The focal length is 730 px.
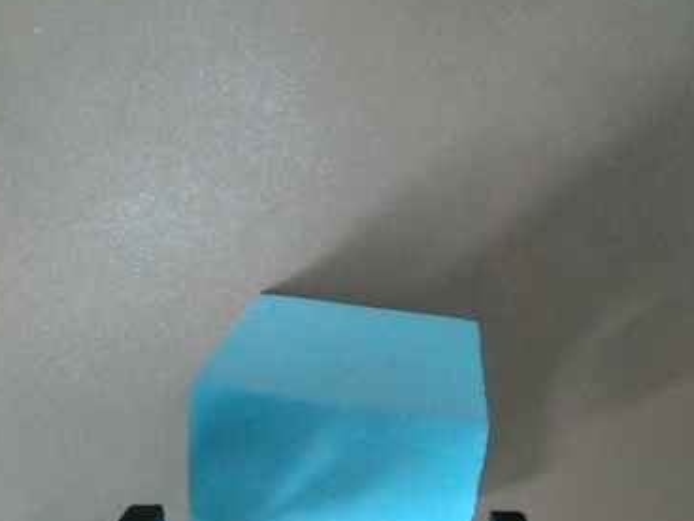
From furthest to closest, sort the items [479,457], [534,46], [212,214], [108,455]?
[108,455]
[212,214]
[534,46]
[479,457]

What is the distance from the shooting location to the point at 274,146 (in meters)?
0.19

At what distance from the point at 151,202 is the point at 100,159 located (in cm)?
1.8

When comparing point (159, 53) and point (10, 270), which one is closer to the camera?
point (159, 53)

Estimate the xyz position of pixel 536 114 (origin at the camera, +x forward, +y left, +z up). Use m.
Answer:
(0.181, -0.047, 0.036)

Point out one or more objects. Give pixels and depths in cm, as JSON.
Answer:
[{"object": "sky-blue block", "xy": [338, 476], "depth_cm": 14.9}]

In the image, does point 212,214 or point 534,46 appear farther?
point 212,214

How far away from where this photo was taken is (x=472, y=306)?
0.20m

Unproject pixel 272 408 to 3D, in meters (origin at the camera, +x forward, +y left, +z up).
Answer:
(0.147, 0.015, -0.030)

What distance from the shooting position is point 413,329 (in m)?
0.19

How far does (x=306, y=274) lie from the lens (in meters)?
0.20

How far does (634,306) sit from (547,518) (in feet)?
0.23

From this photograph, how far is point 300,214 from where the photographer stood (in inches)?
7.72

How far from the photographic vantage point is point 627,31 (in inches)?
6.81

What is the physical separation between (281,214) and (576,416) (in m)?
0.10

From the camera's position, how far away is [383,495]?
0.15 meters

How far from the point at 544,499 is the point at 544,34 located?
129 millimetres

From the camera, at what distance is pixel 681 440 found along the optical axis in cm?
19.9
